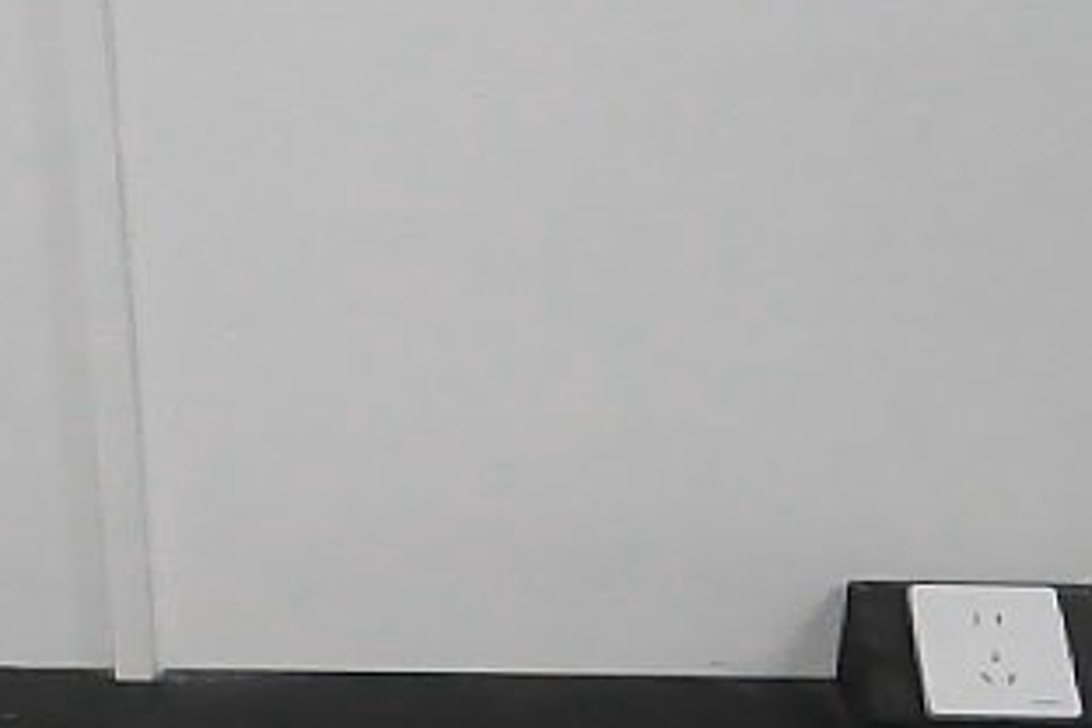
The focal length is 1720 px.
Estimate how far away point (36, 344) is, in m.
0.992
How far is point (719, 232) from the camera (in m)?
0.951
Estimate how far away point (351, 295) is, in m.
0.974
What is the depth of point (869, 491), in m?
1.013
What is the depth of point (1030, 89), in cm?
92.2
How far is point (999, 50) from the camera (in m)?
0.912
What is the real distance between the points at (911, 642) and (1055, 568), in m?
0.113
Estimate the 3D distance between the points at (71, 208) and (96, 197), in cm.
1.8
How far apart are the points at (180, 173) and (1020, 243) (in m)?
0.467
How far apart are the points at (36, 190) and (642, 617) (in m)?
0.434
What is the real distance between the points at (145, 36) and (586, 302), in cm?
28.0
